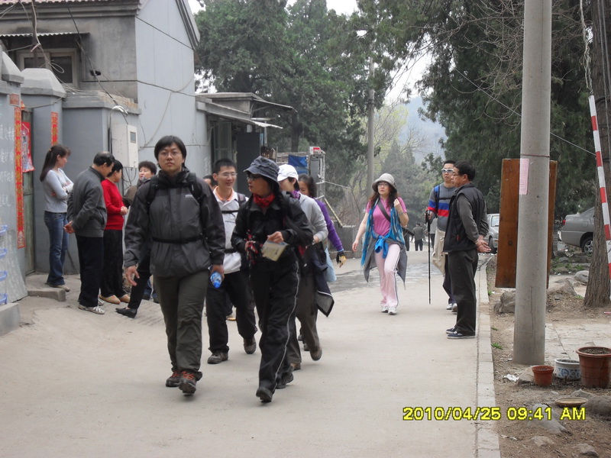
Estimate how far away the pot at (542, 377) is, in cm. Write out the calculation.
Endpoints: (531, 370), (553, 370)
Real span ≈ 15.6 cm
Span in pixels = 553 - 531 = 22 px
Focal length ≈ 1010 px
Distance = focal length · real span / span in pixels = 1010 · 15.6 / 22 = 716.2 cm
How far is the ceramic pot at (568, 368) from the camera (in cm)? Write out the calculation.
Endpoints: (554, 369), (580, 369)
Real span ≈ 19.3 cm
Span in pixels = 580 - 554 = 26 px
Distance = focal length · real span / span in pixels = 1010 · 19.3 / 26 = 749.7 cm
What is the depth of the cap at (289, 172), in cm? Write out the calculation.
Endpoints: (278, 174), (298, 174)
Real span ≈ 16.1 cm
Span in pixels = 298 - 278 = 20 px
Distance = focal length · real span / span in pixels = 1010 · 16.1 / 20 = 813.1 cm
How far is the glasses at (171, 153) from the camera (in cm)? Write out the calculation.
Endpoints: (158, 154), (183, 155)
Real span ≈ 16.9 cm
Span in pixels = √((183 - 158)² + (155 - 154)²) = 25 px
Distance = focal length · real span / span in pixels = 1010 · 16.9 / 25 = 682.8 cm
